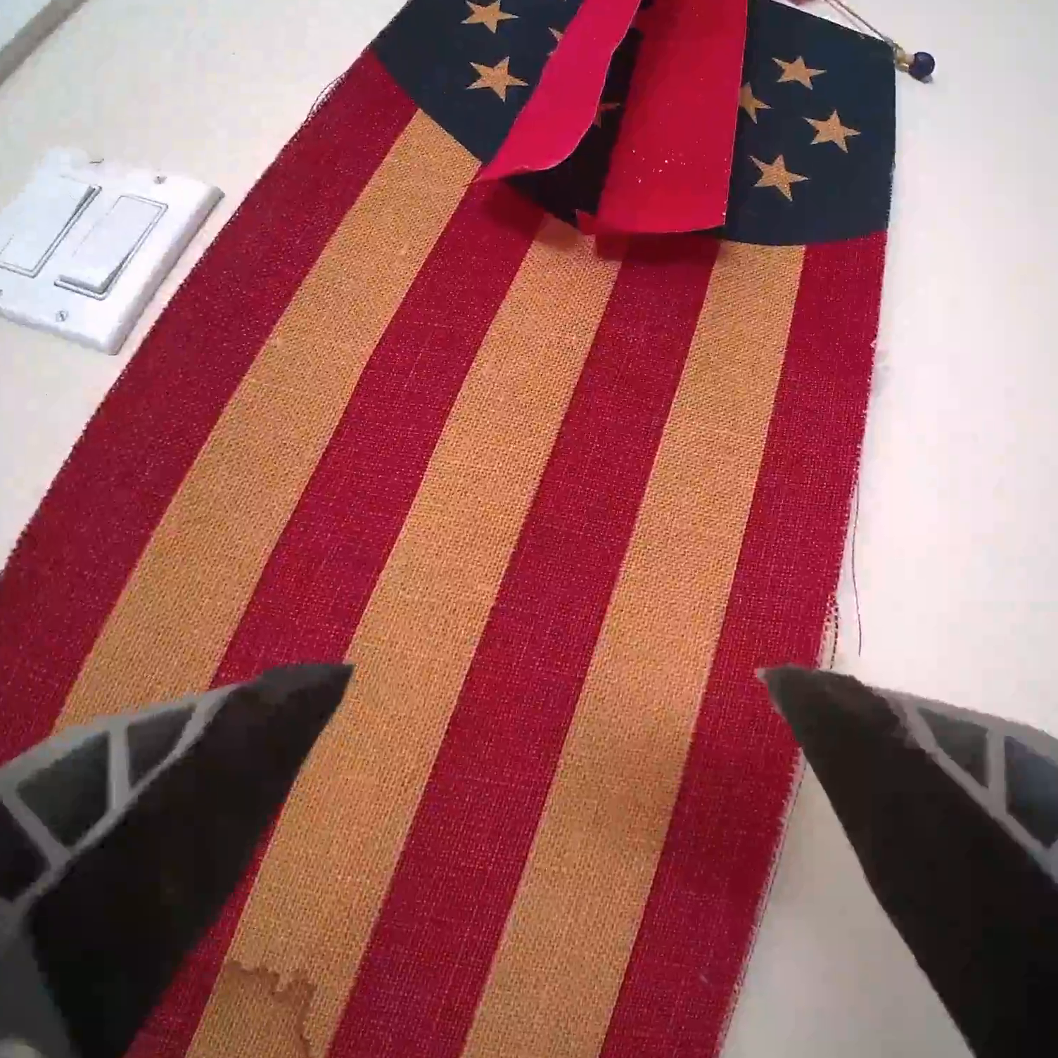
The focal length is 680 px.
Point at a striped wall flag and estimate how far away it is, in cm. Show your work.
Pixel: (425, 438)
Endpoints: (80, 439), (812, 662)
Size in the image = √((812 − 80)² + (662 − 439)²) = 765 px
True size ≈ 33.1 cm
Distance = focal length × true size / size in the image = 680 × 33.1 / 765 = 29.4 cm
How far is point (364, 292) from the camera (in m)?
0.335
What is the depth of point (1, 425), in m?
0.291
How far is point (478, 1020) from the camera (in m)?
0.236
